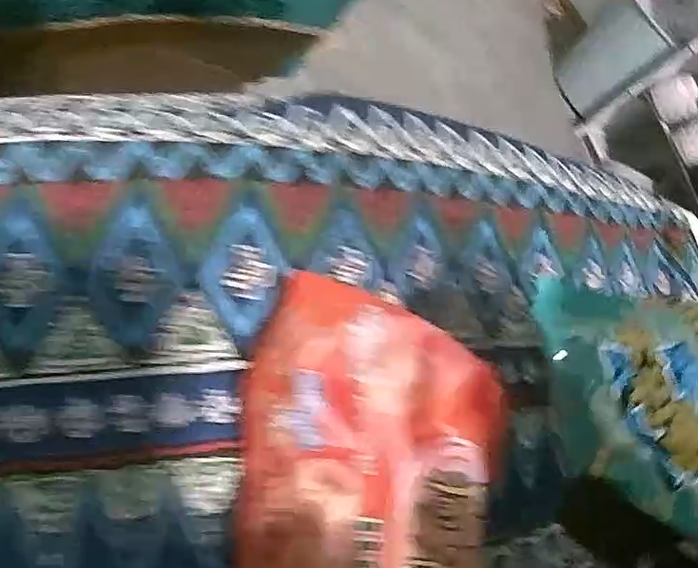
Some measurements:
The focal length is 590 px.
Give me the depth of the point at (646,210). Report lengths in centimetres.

Maybe 31.4 centimetres.

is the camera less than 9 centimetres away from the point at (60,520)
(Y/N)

N

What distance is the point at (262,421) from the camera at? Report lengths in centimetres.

The depth is 16.3 centimetres.

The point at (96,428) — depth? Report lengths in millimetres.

150 millimetres.

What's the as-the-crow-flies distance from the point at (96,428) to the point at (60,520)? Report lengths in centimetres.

Straight line: 2.9 centimetres.

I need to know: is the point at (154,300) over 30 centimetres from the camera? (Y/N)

N

